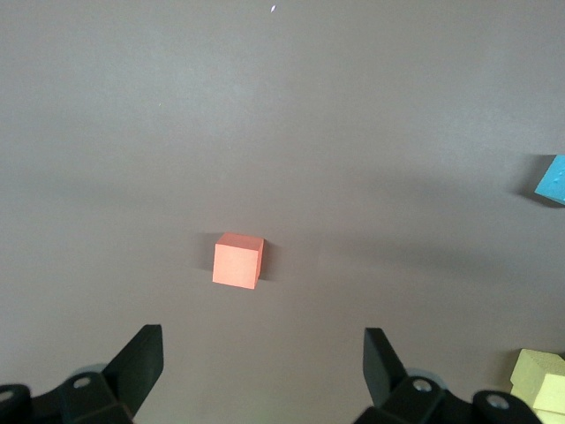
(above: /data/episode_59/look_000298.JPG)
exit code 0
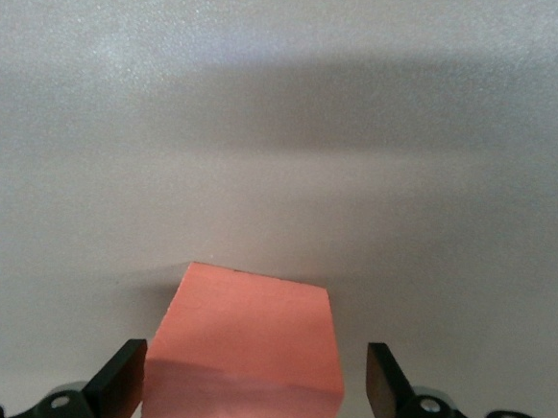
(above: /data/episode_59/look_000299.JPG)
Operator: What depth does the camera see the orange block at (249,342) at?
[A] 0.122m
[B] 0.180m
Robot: A
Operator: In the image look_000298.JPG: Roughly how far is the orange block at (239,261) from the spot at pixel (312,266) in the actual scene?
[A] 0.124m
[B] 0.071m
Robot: A
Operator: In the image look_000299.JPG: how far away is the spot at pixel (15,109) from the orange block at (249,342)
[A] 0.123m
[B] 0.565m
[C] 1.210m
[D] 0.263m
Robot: A
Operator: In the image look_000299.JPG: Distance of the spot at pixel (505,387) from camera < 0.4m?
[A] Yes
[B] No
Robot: A
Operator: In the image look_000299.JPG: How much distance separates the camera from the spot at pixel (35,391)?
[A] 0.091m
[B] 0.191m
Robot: B
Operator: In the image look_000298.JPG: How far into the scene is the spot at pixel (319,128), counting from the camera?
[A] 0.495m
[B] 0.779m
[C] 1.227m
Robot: A
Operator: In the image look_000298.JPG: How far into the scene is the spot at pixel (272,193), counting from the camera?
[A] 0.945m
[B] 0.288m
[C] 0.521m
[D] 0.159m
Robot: C
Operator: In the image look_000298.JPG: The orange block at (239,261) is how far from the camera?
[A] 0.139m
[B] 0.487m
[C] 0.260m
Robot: B
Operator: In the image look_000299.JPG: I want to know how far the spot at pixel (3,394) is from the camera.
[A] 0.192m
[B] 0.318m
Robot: A
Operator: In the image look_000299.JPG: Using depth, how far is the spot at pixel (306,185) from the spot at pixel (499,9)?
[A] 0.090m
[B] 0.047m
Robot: A
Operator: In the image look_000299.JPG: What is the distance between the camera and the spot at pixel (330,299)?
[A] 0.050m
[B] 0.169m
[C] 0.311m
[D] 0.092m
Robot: B
